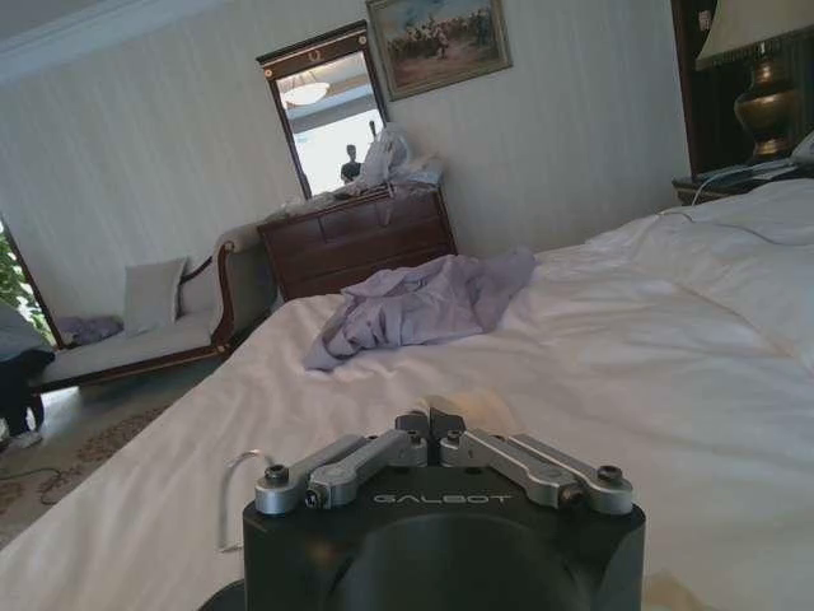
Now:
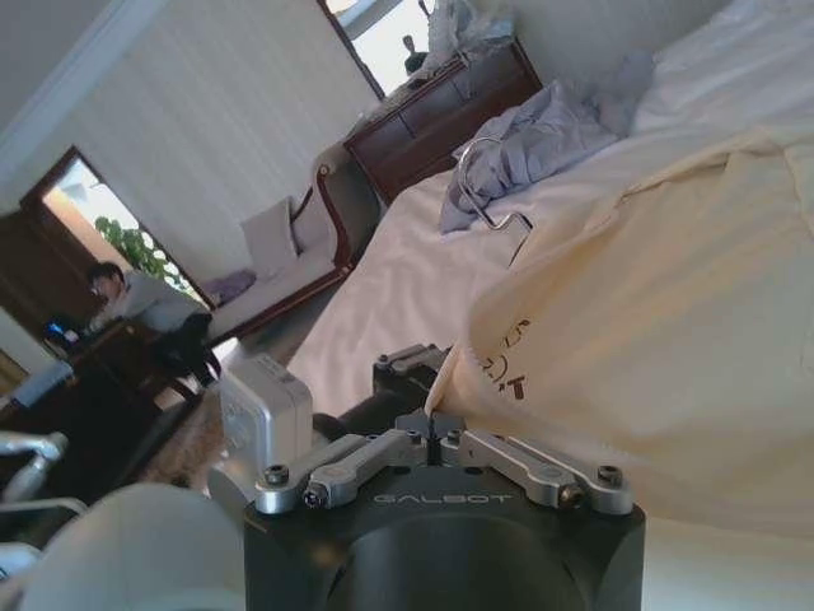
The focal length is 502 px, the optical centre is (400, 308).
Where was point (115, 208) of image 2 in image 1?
out of view
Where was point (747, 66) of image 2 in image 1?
[594, 305]
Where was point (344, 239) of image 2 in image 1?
[228, 319]
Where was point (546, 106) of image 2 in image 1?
[434, 275]
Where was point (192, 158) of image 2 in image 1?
[96, 188]
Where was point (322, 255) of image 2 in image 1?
[202, 326]
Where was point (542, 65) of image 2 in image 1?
[457, 219]
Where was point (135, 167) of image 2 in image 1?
[26, 176]
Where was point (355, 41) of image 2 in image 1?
[297, 135]
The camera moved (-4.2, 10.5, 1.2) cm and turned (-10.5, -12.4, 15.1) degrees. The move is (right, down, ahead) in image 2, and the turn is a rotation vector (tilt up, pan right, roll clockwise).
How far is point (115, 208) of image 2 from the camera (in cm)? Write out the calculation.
Match in image 1: out of view, so can't triangulate
Estimated depth ≈ 402.0 cm
